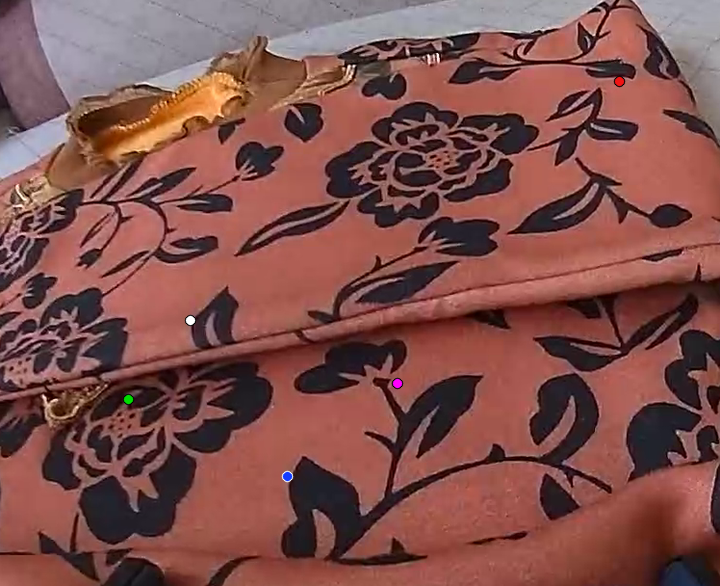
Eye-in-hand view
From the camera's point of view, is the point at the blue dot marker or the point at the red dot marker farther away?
The point at the red dot marker

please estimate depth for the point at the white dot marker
Around 17.4 cm

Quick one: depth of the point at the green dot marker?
Around 16.5 cm

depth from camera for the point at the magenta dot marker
Around 14.4 cm

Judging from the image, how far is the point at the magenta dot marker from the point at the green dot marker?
Around 8.1 cm

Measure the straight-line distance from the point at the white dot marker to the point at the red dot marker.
Around 17.9 cm

